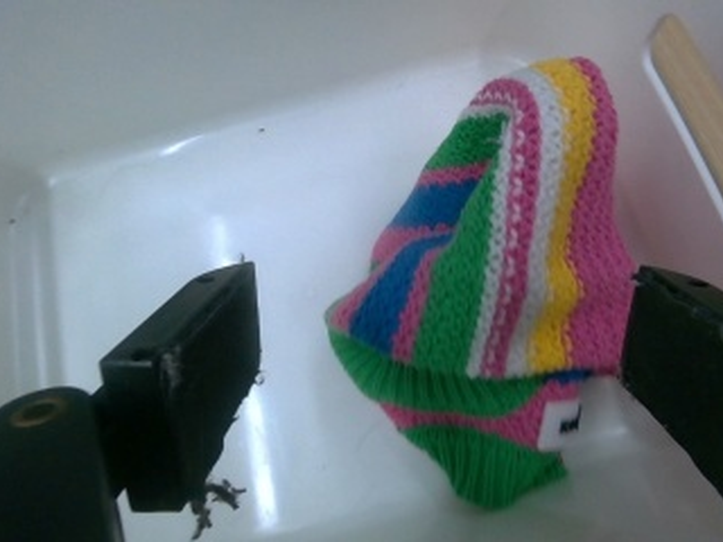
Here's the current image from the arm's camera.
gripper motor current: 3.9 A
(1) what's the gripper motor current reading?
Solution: The gripper motor current is 3.9 A.
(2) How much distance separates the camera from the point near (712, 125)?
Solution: 199 millimetres
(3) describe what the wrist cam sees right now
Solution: A colorful knitted item, possibly a hat, lies folded in a glossy white container. Black gripper fingers show at the left and right edges, with some dark frayed bits near the left one. A strip of light brown surface is visible at the top right.
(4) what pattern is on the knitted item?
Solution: It has multicolored stripes in pink, green, blue, white and yellow.
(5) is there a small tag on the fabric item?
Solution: Yes, a white one.
